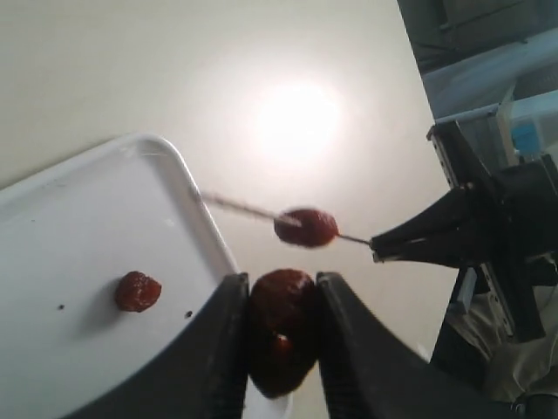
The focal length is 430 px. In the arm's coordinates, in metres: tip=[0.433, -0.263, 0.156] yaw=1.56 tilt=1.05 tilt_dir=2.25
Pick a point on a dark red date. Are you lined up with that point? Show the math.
Dark red date: at (281, 328)
Going straight down, the gripper lands at: (12, 297)
Offset right in the image ≈ -0.017 m (measured parallel to the ground, though from here the point appears right of the landing spot)
Offset up in the image ≈ -0.005 m
Image right, in the arm's axes = (cos(yaw), sin(yaw)) = (cos(1.56), sin(1.56)) = (0.011, 1.000)
Image up, in the arm's axes = (-sin(yaw), cos(yaw)) = (-1.000, 0.011)
Move = offset right × image right + offset up × image up = -0.017 × (0.011, 1.000) + (-0.005) × (-1.000, 0.011) = (0.005, -0.017) m
Target = tip + move = (0.433, -0.263) + (0.005, -0.017) = (0.438, -0.280) m
Distance to move = √(0.005² + (-0.017)²) = 0.018 m
Lined up (within 0.02 m)? 0.018 < 0.02, so yes
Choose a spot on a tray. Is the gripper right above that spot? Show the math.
Tray: at (87, 226)
Going straight down, the gripper lands at: (12, 297)
Offset right in the image ≈ 0.036 m
Offset up in the image ≈ 0.040 m
Image right, in the arm's axes = (cos(yaw), sin(yaw)) = (cos(1.56), sin(1.56)) = (0.011, 1.000)
Image up, in the arm's axes = (-sin(yaw), cos(yaw)) = (-1.000, 0.011)
Move = offset right × image right + offset up × image up = 0.036 × (0.011, 1.000) + 0.040 × (-1.000, 0.011) = (-0.040, 0.036) m
Target = tip + move = (0.433, -0.263) + (-0.040, 0.036) = (0.393, -0.227) m
Distance to move = √((-0.040)² + 0.036²) = 0.054 m
Lined up (within 0.02 m)? 0.054 ≥ 0.02, so no
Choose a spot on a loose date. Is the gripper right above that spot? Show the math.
Loose date: at (139, 291)
Going straight down, the gripper lands at: (12, 297)
Offset right in the image ≈ 0.060 m
Offset up in the image ≈ 0.003 m
Image right, in the arm's axes = (cos(yaw), sin(yaw)) = (cos(1.56), sin(1.56)) = (0.011, 1.000)
Image up, in the arm's axes = (-sin(yaw), cos(yaw)) = (-1.000, 0.011)
Move = offset right × image right + offset up × image up = 0.060 × (0.011, 1.000) + 0.003 × (-1.000, 0.011) = (-0.002, 0.060) m
Target = tip + move = (0.433, -0.263) + (-0.002, 0.060) = (0.431, -0.203) m
Distance to move = √((-0.002)² + 0.060²) = 0.060 m
Lined up (within 0.02 m)? 0.060 ≥ 0.02, so no
